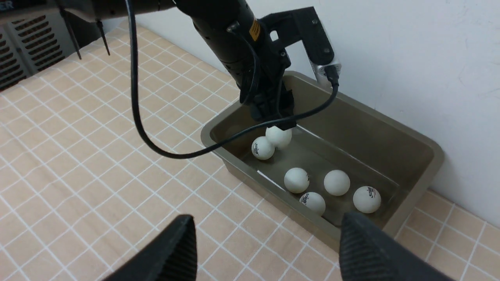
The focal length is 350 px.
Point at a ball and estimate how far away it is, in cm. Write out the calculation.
Location: (367, 200)
Opposite edges: (357, 189), (376, 209)
Apparent span = √((376 - 357)² + (209 - 189)²) = 28 px
Real span ≈ 3.9 cm
Distance = focal length · real span / apparent span = 350 · 3.9 / 28 = 48.8 cm
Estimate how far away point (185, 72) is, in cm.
78.0
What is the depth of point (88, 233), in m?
0.521
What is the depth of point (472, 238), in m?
0.520
